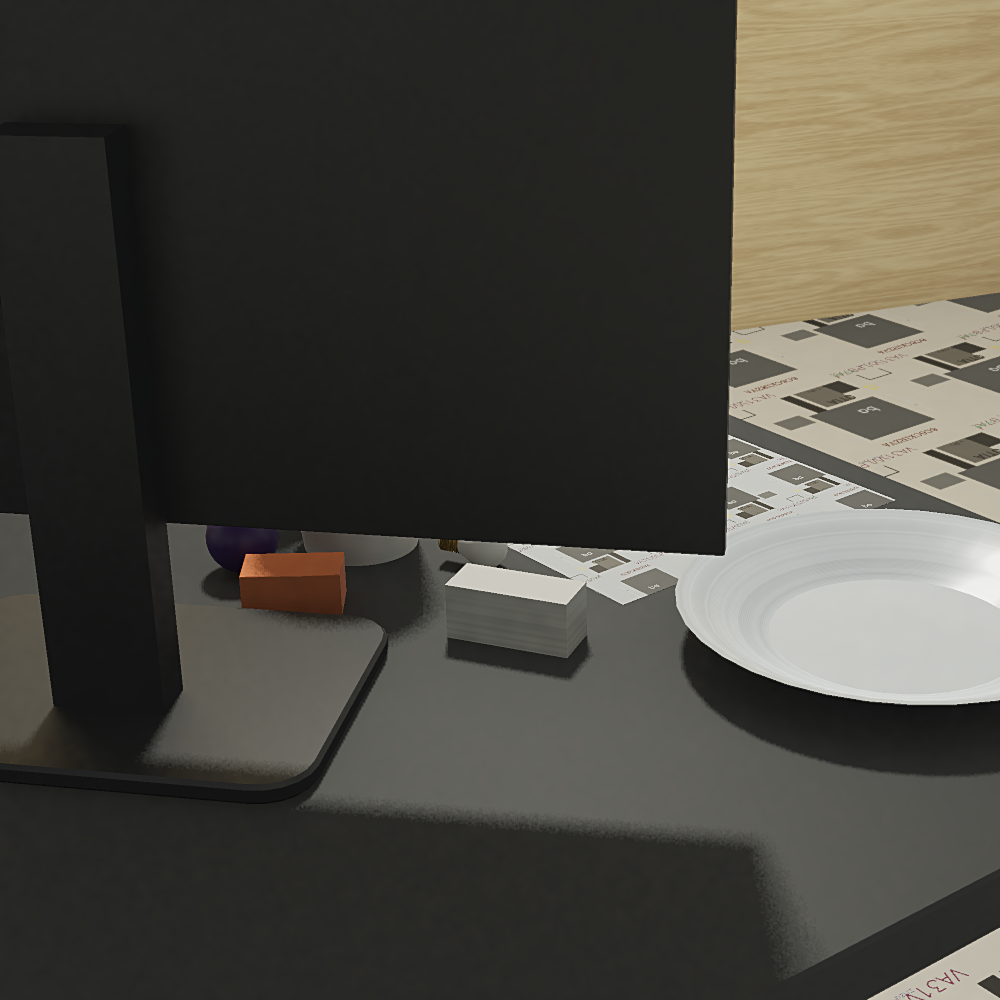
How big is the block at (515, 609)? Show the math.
Real size ≈ 7.1 cm
Opposite edges: (446, 599), (586, 621)
Size in pixels = sqrt((586 - 446)^2 + (621 - 599)^2) = 142 px
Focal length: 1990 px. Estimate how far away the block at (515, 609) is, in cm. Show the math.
Distance = focal length * real size / size in pixels = 1990 * 7.1 / 142 = 99.5 cm
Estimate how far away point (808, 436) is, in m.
3.30
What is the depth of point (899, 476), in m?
3.13
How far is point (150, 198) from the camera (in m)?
0.85
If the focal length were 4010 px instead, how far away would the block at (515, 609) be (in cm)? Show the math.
Distance = focal length * real size / size in pixels = 4010 * 7.1 / 142 = 200.5 cm
